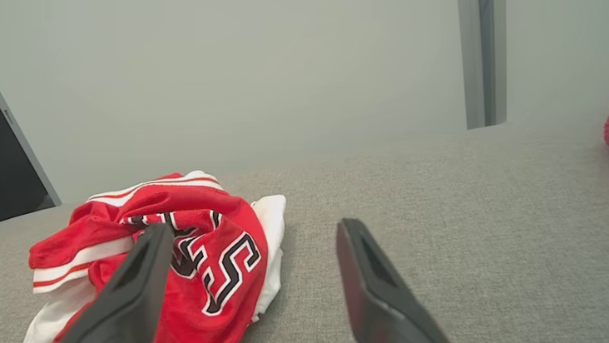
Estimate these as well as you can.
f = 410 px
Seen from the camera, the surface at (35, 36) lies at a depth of 31.0 inches.
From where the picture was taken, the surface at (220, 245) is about 9.7 inches away.
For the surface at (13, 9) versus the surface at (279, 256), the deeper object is the surface at (13, 9).
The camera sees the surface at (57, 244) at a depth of 10.0 inches.
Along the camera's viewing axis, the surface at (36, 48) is 31.4 inches out.
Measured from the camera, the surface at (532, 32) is 28.7 inches away.
